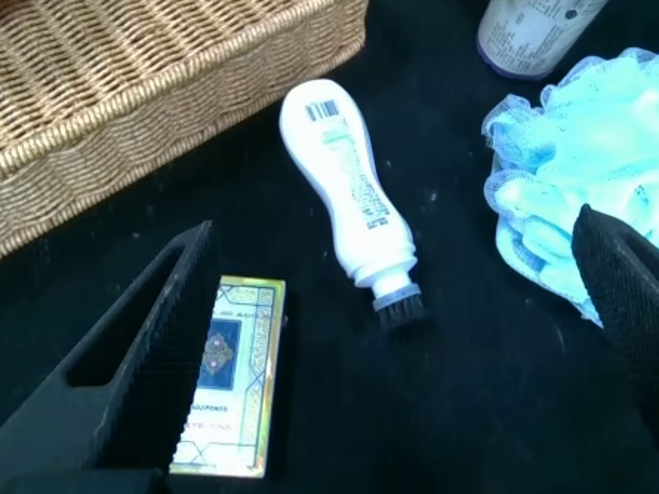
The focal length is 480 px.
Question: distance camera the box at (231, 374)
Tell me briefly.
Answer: Along the camera's viewing axis, the box at (231, 374) is 23.8 cm out.

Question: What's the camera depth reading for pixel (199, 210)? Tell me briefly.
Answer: Pixel (199, 210) has a depth from the camera of 28.5 cm.

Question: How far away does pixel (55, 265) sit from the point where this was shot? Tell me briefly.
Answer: Relative to the camera, pixel (55, 265) sits at a depth of 27.0 cm.

